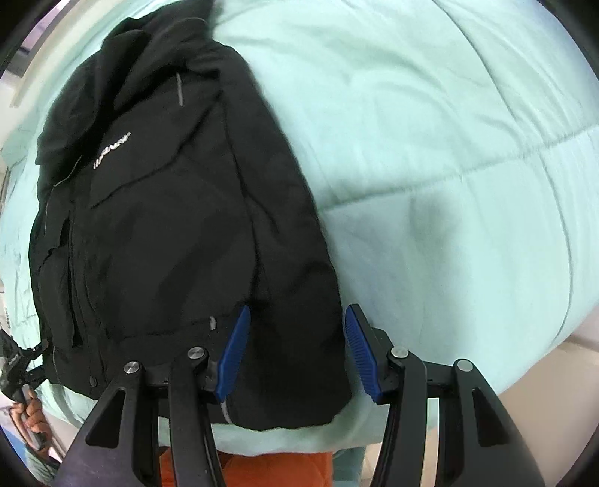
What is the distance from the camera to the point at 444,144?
0.475ft

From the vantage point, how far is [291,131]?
0.15 metres

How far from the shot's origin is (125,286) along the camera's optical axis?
13.8cm

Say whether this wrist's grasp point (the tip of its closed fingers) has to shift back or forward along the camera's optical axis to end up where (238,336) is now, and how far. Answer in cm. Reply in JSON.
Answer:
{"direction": "back", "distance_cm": 3.5}

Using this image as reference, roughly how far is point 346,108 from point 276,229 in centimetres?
10.9

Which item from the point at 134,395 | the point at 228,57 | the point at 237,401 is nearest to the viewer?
the point at 134,395

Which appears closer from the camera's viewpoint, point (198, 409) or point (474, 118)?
point (198, 409)

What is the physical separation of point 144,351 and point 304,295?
0.407ft

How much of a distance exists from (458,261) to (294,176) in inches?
4.82

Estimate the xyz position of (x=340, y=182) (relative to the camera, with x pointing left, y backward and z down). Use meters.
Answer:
(-0.028, -0.147, -0.045)

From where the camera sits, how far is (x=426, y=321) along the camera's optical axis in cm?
12.9

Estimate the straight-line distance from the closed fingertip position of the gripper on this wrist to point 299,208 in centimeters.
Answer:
6.0

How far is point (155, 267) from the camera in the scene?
13.6cm

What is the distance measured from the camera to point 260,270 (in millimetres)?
127

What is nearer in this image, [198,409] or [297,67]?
[198,409]

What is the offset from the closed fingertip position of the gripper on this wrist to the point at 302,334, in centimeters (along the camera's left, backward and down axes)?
(-0.1, 0.8, 0.9)

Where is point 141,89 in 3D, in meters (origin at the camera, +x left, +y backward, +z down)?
(0.158, -0.148, -0.162)

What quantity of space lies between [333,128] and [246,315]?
139mm

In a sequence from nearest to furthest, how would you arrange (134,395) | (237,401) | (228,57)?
(134,395), (237,401), (228,57)

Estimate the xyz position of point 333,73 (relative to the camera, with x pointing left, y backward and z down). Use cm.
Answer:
(-3.1, -15.9, -15.7)

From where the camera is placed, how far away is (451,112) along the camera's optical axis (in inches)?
5.58

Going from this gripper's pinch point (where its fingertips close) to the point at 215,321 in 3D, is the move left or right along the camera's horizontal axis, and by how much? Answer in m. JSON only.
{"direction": "left", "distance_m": 0.051}

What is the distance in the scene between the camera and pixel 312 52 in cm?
16.5

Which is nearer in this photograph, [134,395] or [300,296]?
[134,395]

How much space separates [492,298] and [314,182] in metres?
0.16

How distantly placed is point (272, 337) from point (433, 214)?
0.13m

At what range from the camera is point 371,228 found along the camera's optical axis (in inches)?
5.49
